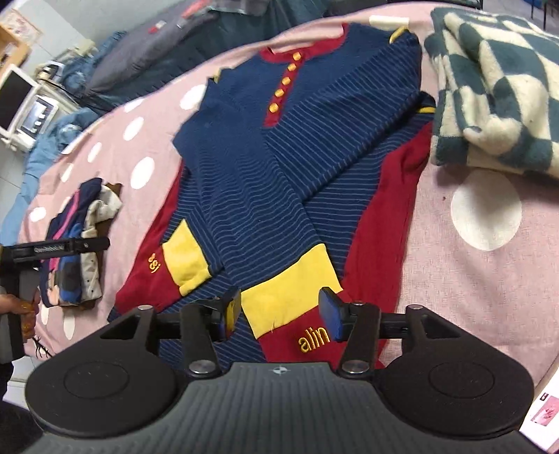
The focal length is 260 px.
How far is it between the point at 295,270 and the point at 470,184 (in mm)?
182

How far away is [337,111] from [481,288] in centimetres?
23.7

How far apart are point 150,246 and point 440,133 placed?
1.269 ft

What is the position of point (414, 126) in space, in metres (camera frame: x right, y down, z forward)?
(0.135, -0.096, 0.218)

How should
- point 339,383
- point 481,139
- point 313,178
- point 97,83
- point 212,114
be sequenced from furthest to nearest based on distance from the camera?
point 97,83 → point 212,114 → point 313,178 → point 481,139 → point 339,383

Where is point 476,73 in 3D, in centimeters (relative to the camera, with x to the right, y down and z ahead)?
(16.0, -12.1, 13.5)

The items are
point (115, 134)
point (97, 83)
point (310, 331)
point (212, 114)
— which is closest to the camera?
point (310, 331)

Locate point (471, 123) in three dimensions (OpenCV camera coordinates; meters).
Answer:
(0.137, -0.071, 0.135)

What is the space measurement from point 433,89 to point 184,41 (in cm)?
98.9

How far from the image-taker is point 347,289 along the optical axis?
206mm

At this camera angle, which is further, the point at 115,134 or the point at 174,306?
the point at 115,134

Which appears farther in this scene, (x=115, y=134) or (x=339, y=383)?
(x=115, y=134)

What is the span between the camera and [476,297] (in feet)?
0.50

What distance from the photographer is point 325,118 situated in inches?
11.07

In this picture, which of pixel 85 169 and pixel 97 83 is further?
pixel 97 83

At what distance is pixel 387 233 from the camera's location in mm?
207

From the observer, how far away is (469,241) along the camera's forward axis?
170 millimetres

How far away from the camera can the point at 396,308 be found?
0.19 m

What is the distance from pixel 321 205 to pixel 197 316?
19.3cm

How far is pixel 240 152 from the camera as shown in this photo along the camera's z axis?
0.33 metres

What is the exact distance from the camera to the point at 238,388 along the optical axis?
0.05m

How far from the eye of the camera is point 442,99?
6.53 inches

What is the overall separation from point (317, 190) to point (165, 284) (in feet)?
0.73
